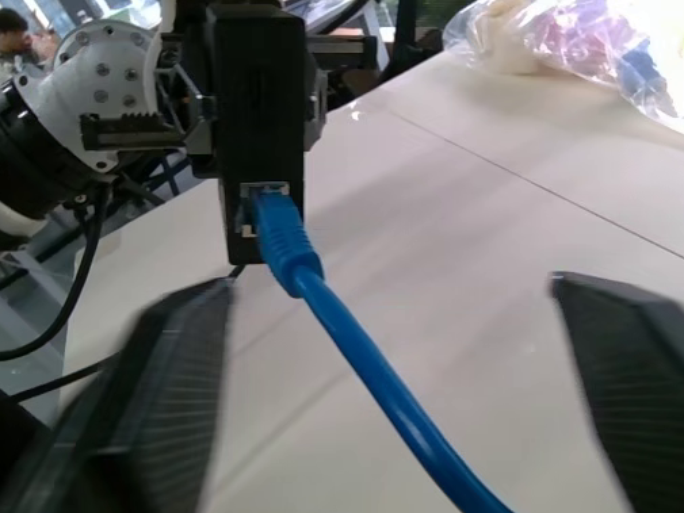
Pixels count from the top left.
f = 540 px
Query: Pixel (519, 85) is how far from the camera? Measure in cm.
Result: 54.5 centimetres
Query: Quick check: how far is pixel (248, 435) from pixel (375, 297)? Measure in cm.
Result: 12.2 centimetres
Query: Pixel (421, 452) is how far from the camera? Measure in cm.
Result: 8.1 centimetres
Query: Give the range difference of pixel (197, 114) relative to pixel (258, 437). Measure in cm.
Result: -14.8 centimetres
